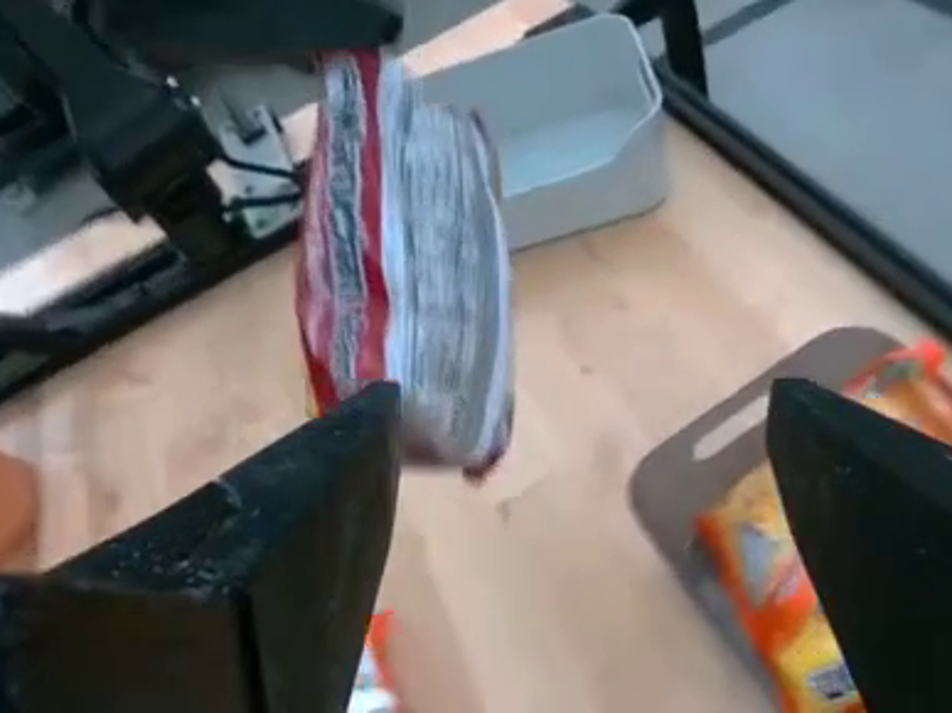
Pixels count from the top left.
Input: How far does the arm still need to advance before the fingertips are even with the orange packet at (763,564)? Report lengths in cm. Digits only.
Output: 18.5
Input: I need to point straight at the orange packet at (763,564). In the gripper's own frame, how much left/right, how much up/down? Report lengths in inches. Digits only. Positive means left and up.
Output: [-4.1, -7.2]
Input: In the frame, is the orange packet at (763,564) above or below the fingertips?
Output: below
